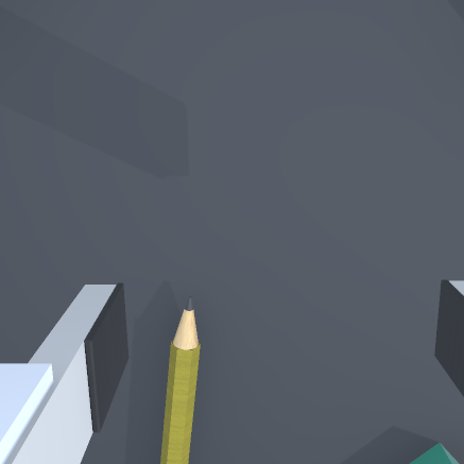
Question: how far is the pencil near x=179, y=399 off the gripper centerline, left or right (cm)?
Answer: 3.0 centimeters left

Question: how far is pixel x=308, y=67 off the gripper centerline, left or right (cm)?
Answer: 1.1 centimeters right

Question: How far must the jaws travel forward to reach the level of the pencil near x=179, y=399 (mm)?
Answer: 34 millimeters

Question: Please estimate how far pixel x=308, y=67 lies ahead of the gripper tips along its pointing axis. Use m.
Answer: 0.044 meters

